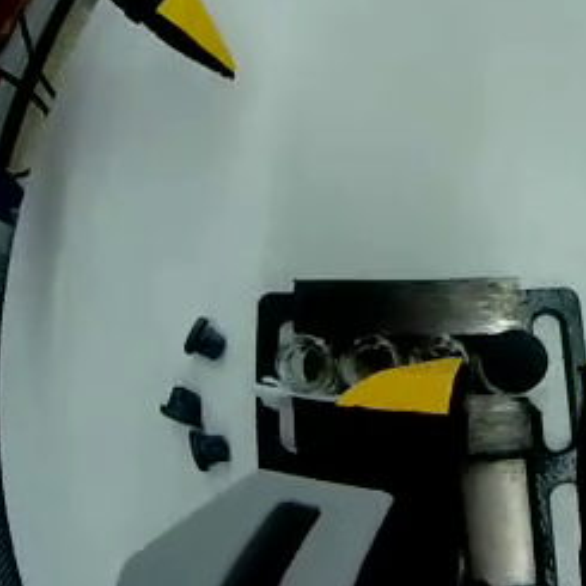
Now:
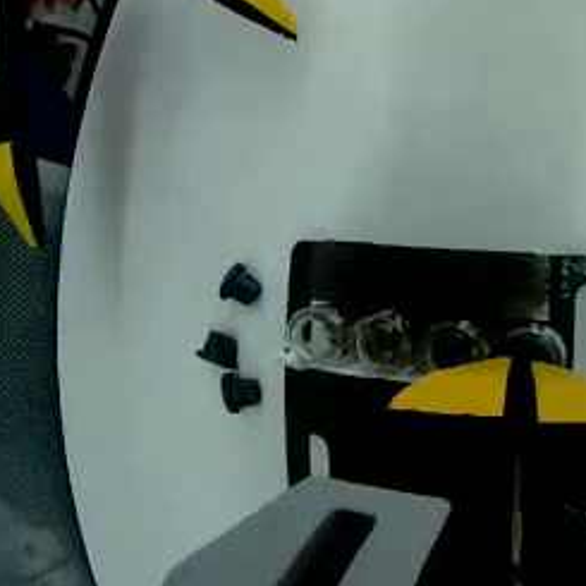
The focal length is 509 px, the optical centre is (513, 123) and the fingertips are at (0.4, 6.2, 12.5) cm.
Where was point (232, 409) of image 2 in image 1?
[201, 467]
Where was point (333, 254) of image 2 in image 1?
[300, 295]
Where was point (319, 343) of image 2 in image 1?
[297, 375]
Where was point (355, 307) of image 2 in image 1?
[333, 338]
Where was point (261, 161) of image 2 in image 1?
[212, 212]
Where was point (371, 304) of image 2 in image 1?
[349, 335]
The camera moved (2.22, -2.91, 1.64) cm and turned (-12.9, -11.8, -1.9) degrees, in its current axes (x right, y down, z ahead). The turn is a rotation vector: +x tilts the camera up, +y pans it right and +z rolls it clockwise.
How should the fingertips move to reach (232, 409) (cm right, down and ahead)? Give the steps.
In image 1: (201, 467)
Lens distortion: too large to triangulate
Depth by eye ≈ 16.7 cm
Right of the camera ≈ -12.0 cm
Down from the camera ≈ 12.2 cm
From the fingertips = (right, down, depth) - fingertips = (-12.0, 12.2, 16.7) - (0.4, 6.2, 12.5) = (-12.4, 6.0, 4.2) cm
If I closed now, would that point be between the fingertips? no
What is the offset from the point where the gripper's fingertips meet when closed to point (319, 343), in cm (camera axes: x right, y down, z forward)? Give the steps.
In image 1: (297, 375)
Lens distortion: large, but it mostly cancels out here
With the camera's turn undone = (297, 375) rotated by (12.9, 11.8, 1.9) degrees = (418, 229)
Disparity in y = 229 - 343 = -114 px
Pixels from centre = 229 - 123 = 106 px
Depth = (focal length * move down - pixels from centre * move ahead) / disparity = (509 * (-2.91) - 106 * 1.64) / (-114) = (-1481.19 - 173.84) / (-114) = -1655.03 / (-114) = 14.5 cm
Right of the camera ≈ -6.3 cm
Down from the camera ≈ 7.1 cm
From the fingertips = (right, down, depth) - fingertips = (-6.3, 7.1, 14.5) - (0.4, 6.2, 12.5) = (-6.7, 0.9, 2.0) cm
If I closed now, would that point be between the fingertips? no
